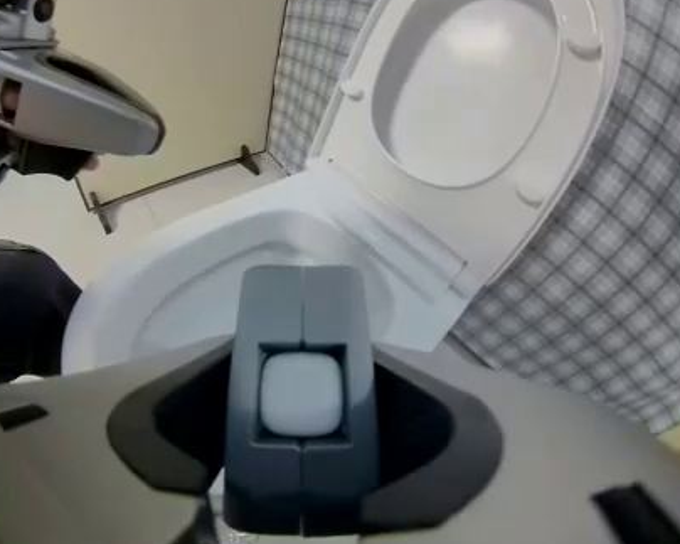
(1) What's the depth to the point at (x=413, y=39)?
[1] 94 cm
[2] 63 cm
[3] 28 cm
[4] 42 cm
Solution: 3
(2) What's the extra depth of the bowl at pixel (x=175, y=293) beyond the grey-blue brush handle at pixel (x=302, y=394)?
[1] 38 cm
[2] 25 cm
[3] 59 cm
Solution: 2
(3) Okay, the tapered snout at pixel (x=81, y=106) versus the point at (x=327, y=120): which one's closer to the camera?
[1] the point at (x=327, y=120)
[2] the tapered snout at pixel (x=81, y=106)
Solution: 2
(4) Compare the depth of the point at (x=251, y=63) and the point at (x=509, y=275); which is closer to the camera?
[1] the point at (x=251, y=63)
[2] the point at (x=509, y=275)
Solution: 2
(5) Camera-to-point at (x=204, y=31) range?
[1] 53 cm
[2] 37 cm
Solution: 1
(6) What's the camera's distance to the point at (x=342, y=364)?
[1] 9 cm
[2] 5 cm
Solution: 1
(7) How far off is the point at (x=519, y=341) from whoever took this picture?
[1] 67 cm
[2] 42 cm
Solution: 1
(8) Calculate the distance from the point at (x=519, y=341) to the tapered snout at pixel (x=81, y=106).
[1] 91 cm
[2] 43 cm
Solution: 1
